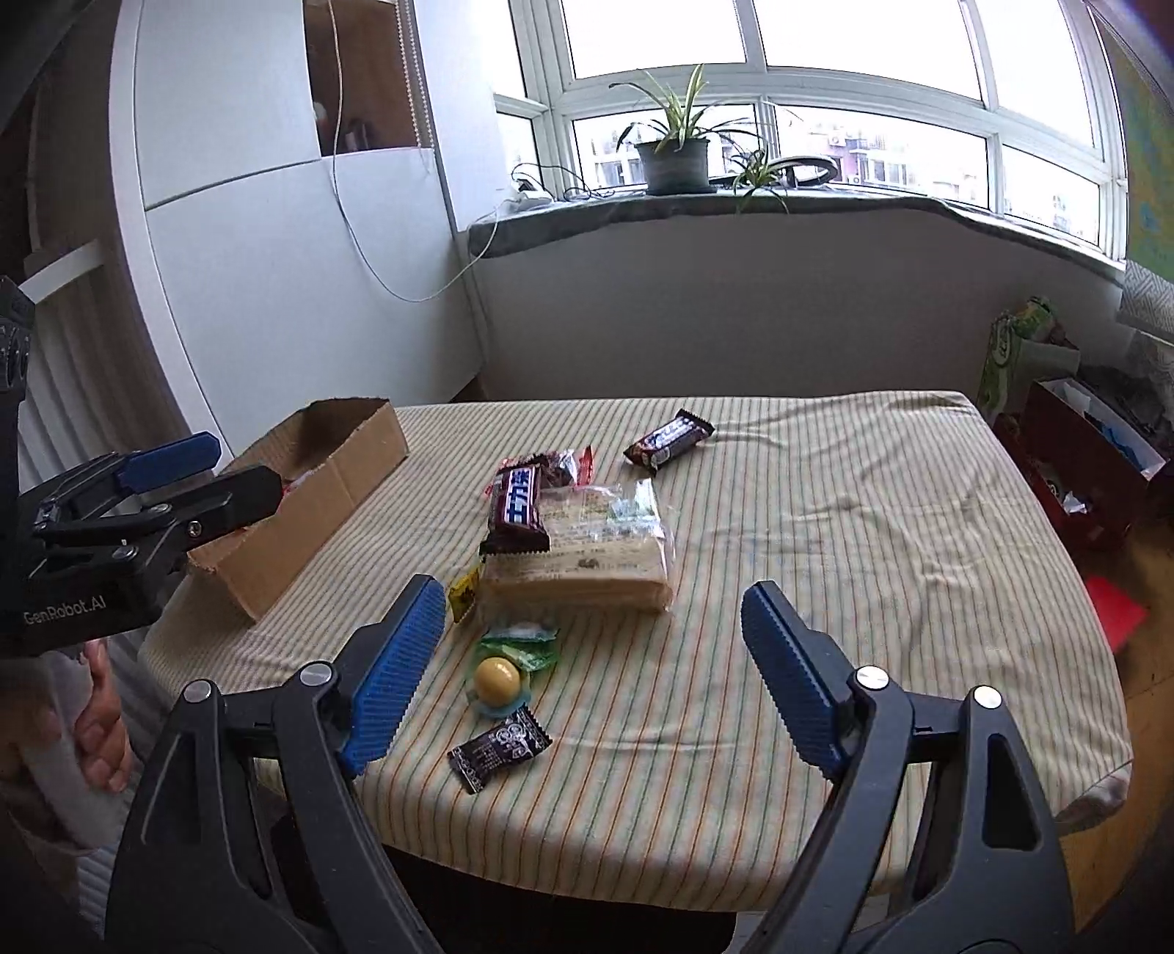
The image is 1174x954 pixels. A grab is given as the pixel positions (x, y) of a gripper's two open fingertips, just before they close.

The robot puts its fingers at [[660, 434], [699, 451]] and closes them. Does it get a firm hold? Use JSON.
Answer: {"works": true}

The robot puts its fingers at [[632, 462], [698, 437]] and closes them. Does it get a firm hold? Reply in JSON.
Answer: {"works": false, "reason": "finger_hits_object"}

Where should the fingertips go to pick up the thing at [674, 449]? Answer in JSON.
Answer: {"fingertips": [[636, 434], [704, 463]]}

